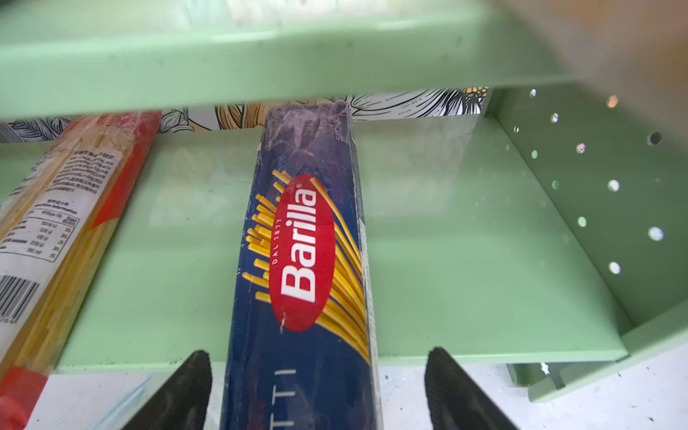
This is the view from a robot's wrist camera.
- depth order point [429, 344] vs the dark blue Barilla box at [305, 264] - farther: point [429, 344]
- depth order point [88, 199] vs point [494, 159] - farther: point [494, 159]
- depth order point [541, 161] vs point [382, 298] - farther: point [541, 161]
- depth order point [522, 413] vs point [205, 328] - farther: point [522, 413]
